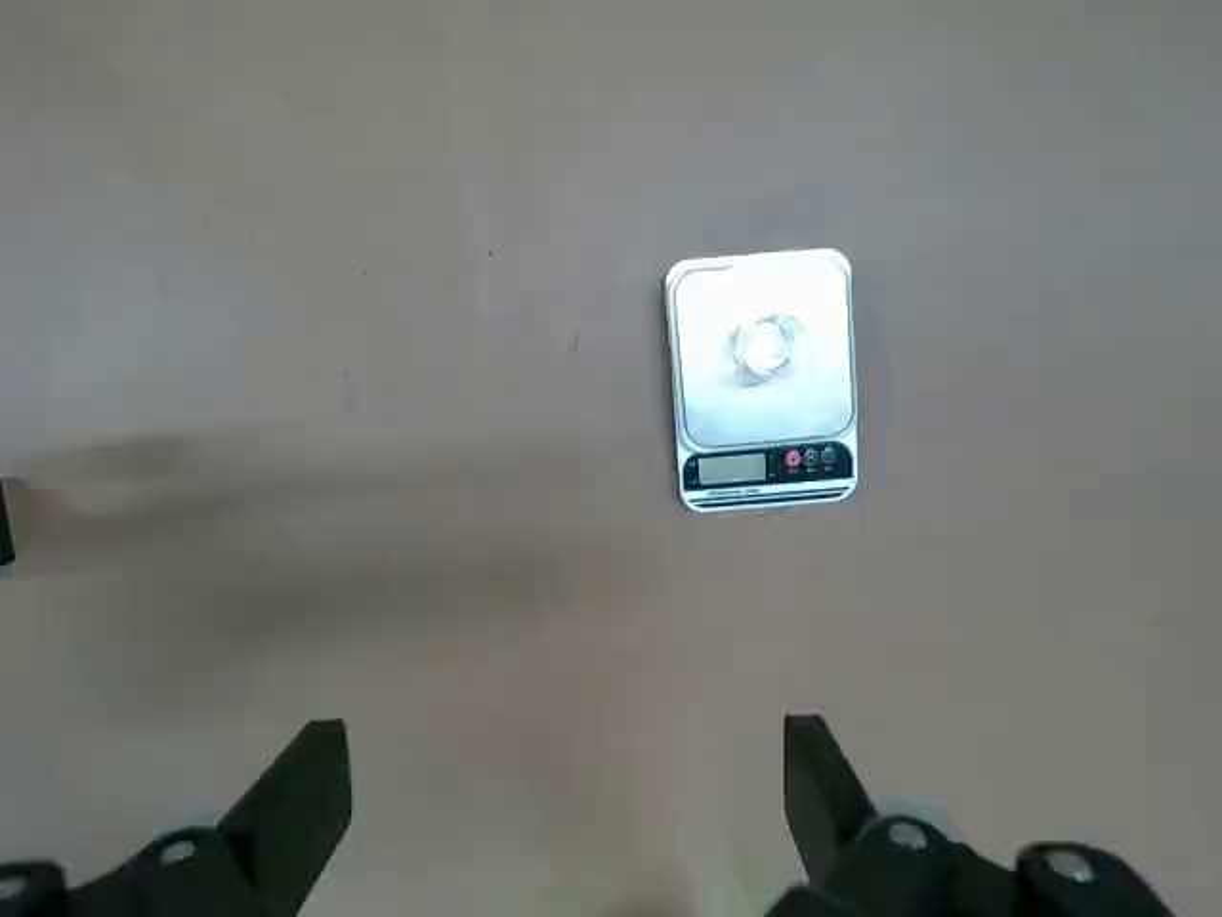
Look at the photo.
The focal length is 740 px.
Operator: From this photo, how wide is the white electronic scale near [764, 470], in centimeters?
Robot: 14.1
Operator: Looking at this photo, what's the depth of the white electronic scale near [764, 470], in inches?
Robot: 23.9
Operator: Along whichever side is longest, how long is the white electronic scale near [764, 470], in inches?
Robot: 8.0
